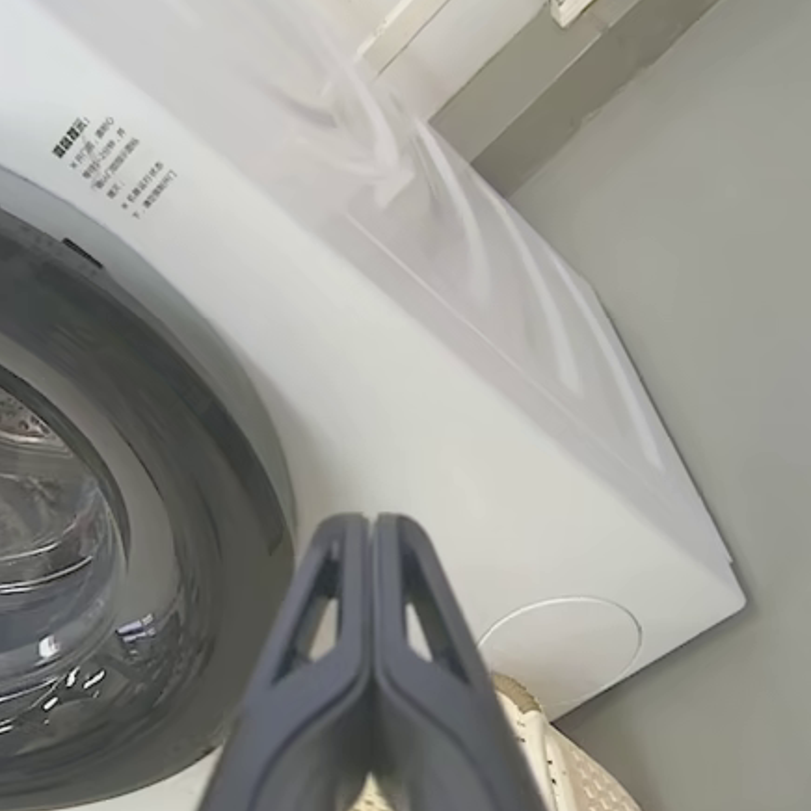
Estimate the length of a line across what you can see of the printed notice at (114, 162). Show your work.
True size ≈ 4.5 cm
Opposite edges: (71, 123), (157, 200)
Apparent size = √((157 - 71)² + (200 - 123)²) = 115 px
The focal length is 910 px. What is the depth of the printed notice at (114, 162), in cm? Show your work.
Depth = focal length · true size / apparent size = 910 · 4.5 / 115 = 35.6 cm
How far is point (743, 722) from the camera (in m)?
0.521
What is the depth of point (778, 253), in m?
0.724
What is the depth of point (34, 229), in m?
0.352
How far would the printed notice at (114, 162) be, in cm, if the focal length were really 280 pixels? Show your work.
Depth = focal length · true size / apparent size = 280 · 4.5 / 115 = 11.0 cm
